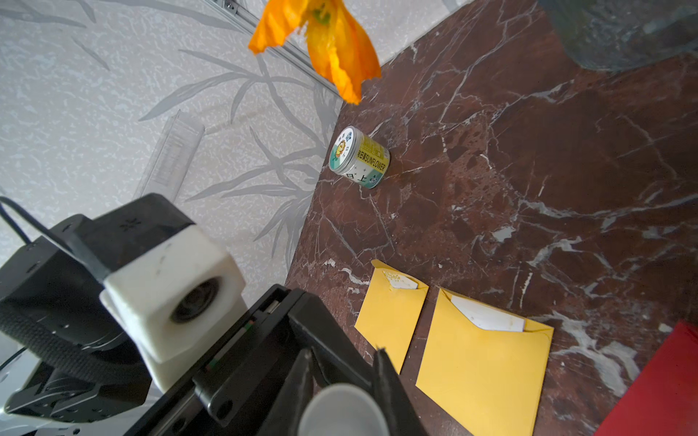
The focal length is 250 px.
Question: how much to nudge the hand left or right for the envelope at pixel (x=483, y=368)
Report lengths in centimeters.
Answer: 13.4 cm to the right

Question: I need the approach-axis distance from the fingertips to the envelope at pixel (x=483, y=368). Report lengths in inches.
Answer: about 3.5 in

